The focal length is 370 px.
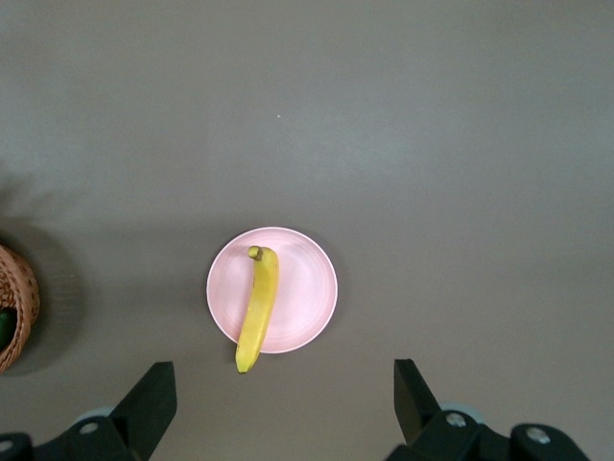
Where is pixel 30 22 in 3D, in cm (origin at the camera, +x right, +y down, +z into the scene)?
(-38.8, -29.1, 51.4)

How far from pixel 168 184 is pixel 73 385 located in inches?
13.84

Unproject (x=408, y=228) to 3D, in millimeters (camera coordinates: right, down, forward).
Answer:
(155, -6, 582)

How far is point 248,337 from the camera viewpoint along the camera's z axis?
1.765 ft

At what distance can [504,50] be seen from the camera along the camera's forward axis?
55.9cm

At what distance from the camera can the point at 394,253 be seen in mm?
585

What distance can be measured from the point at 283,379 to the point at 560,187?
1.779 feet

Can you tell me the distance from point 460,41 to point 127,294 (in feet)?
2.08

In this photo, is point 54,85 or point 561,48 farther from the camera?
point 561,48

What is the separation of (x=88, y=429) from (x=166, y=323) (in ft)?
1.67

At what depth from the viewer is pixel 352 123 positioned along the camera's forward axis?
0.56 metres

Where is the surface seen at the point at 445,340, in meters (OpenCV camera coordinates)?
(0.224, 0.178, 0.608)

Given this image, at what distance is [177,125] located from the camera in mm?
542

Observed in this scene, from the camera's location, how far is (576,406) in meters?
0.64

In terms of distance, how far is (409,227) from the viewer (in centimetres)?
58.2

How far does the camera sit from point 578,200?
594 mm

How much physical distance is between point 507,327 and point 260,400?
426 millimetres

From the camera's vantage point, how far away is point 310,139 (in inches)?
21.92

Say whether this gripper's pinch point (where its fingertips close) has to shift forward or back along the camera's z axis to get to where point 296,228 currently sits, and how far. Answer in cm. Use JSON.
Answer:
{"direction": "forward", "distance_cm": 40.7}

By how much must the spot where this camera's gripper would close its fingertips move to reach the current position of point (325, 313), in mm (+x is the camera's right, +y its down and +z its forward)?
(36, 65, 408)

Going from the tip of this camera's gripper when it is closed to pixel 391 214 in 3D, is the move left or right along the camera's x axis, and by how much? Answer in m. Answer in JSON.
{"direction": "right", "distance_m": 0.139}

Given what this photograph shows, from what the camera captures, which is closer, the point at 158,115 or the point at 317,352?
the point at 158,115

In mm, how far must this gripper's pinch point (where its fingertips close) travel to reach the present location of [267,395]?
486

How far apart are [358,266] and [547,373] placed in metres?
0.38
